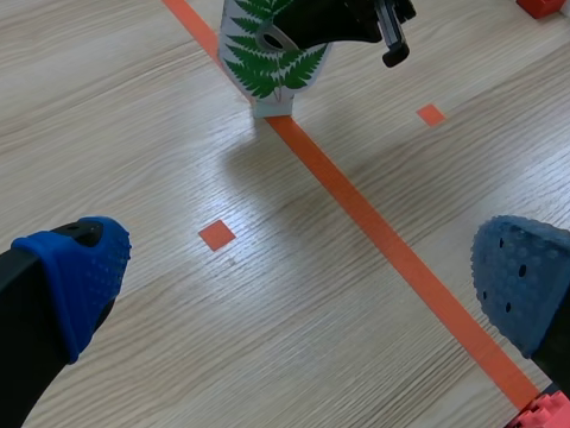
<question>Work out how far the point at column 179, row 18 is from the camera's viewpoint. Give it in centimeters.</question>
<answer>Approximately 45.7 centimeters.</answer>
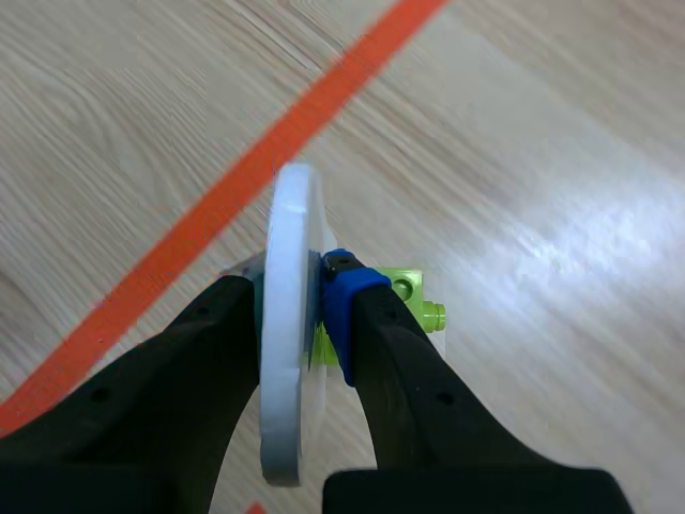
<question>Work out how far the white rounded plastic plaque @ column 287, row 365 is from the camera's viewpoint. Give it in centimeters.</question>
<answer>Approximately 8.0 centimeters.</answer>
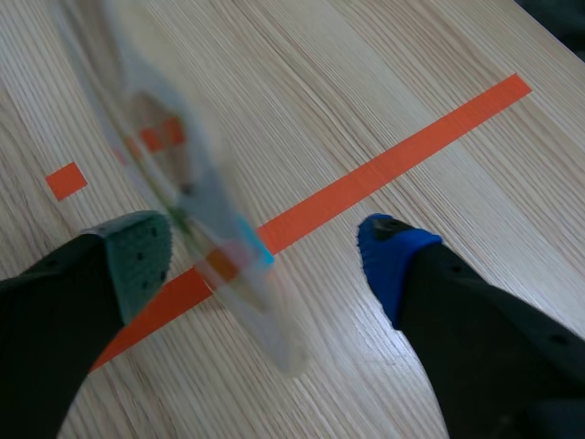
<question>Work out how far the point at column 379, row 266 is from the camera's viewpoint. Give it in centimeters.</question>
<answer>Approximately 11.6 centimeters.</answer>
